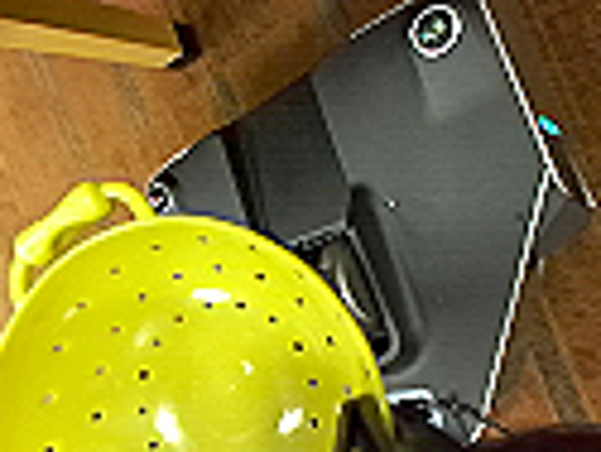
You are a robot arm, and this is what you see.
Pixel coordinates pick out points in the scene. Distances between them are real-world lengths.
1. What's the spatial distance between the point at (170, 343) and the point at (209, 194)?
It's about 0.59 m.
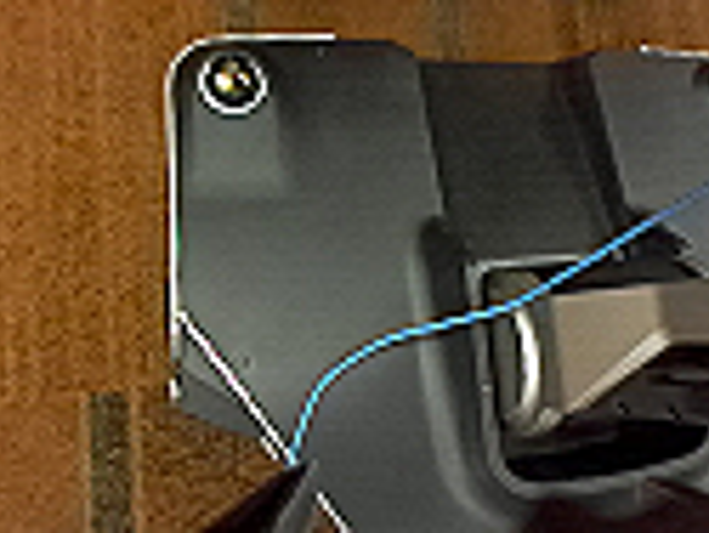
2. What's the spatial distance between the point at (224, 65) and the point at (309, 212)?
It's about 0.15 m.
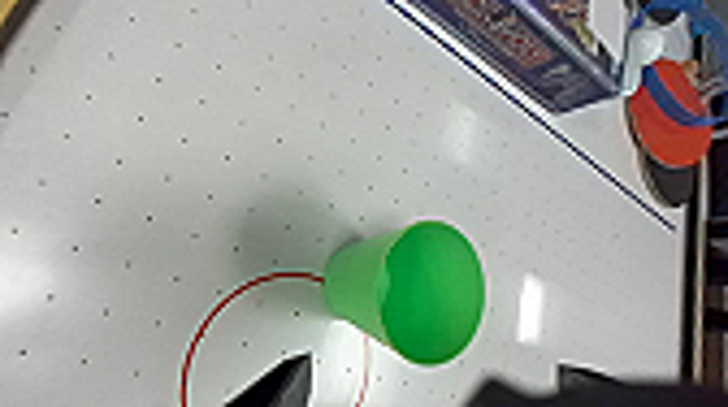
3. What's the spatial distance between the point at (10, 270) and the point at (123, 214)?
It's about 0.05 m.
